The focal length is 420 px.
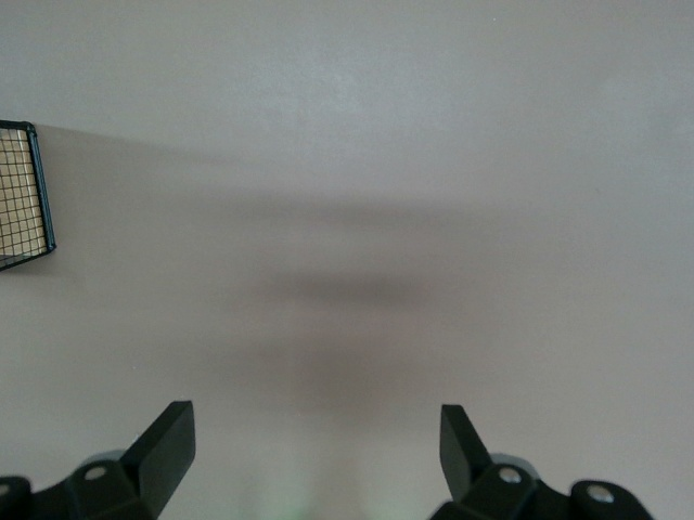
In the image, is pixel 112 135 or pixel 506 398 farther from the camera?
pixel 506 398

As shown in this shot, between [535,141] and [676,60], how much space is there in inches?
7.01

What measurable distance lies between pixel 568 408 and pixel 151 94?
0.700 m

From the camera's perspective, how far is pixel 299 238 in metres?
0.535

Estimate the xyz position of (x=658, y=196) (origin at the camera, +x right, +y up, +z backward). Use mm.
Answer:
(391, 82, -525)

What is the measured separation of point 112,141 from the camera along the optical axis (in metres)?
0.501

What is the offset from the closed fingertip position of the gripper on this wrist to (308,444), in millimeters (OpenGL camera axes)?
(-50, -213, -457)

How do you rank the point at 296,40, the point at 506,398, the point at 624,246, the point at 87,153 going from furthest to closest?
1. the point at 506,398
2. the point at 624,246
3. the point at 87,153
4. the point at 296,40

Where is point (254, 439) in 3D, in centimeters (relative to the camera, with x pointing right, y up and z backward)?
(-14.1, -26.3, -61.7)

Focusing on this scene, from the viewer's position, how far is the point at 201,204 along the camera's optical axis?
522mm

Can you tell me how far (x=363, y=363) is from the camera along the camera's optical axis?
0.585m

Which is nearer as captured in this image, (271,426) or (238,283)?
(238,283)

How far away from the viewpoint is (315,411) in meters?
0.605

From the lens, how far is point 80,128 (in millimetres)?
496

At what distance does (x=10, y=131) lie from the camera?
476mm

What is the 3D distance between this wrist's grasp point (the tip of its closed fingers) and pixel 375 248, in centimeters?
38.6

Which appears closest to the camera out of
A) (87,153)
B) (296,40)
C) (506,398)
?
(296,40)

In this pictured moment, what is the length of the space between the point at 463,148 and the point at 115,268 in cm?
46.8

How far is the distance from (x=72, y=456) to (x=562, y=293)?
74.7cm

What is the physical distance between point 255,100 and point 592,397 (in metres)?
0.614

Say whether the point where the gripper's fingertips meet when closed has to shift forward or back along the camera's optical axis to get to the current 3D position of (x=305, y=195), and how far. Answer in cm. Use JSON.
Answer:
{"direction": "forward", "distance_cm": 35.7}

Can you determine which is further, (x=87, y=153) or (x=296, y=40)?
(x=87, y=153)

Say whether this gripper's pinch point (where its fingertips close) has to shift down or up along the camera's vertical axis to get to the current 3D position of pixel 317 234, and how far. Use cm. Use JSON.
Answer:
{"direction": "up", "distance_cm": 9.4}

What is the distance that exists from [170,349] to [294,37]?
0.431 m

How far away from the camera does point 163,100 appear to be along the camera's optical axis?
48.9 centimetres

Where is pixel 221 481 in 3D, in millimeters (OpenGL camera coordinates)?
(-196, -338, -638)

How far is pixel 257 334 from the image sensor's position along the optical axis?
57.1 cm
